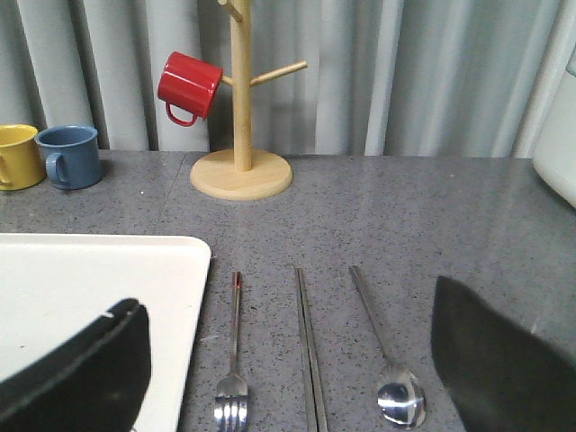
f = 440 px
how far do my fingers have to go to hit the metal fork seen at column 230, row 409, each way
A rough figure will do.
Answer: Left 0.04 meters, down 0.19 meters, forward 0.16 meters
sideways offset the spoon vs gripper
A rough figure will do.
Answer: Right 0.09 meters
From the fingertips, how far forward (along the gripper axis) is the spoon? A rough figure will do.
Answer: 0.18 meters
